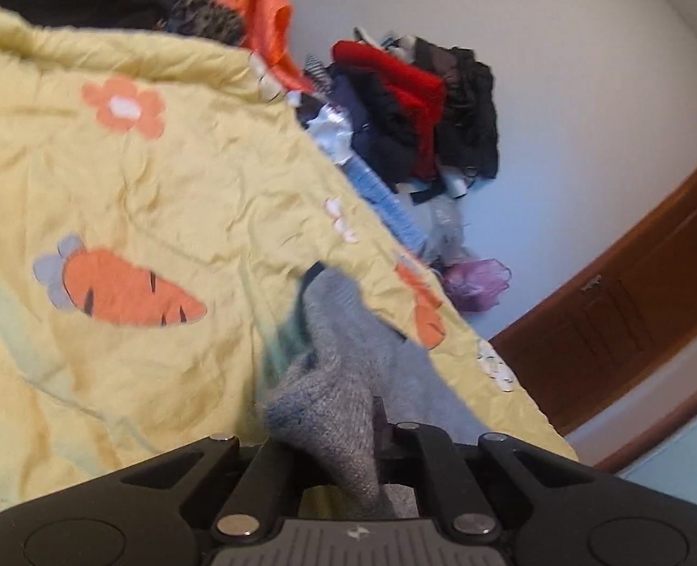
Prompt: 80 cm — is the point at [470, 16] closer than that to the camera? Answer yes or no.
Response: no

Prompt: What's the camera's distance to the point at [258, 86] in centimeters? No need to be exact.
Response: ~50 cm

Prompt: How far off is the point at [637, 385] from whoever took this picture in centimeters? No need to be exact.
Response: ~211 cm

